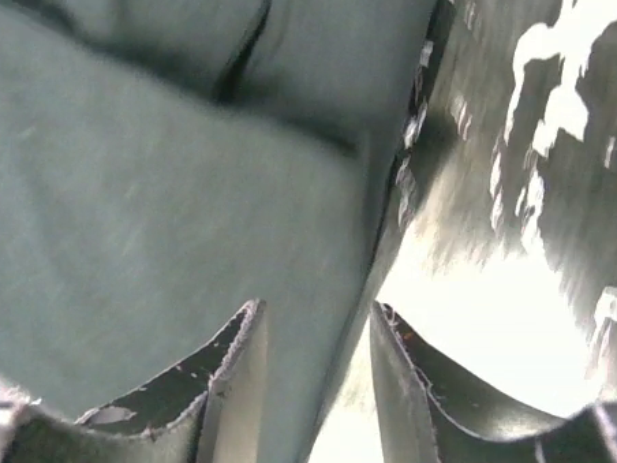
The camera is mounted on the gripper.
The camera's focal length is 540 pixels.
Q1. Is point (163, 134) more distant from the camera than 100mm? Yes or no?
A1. yes

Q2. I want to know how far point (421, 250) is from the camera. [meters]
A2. about 0.207m

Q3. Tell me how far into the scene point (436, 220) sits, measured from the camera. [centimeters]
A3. about 20.1cm

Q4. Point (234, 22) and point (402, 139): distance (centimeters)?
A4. about 8.5cm

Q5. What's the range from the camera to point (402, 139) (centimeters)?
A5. about 19.9cm

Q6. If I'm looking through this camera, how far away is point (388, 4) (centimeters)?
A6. about 18.9cm

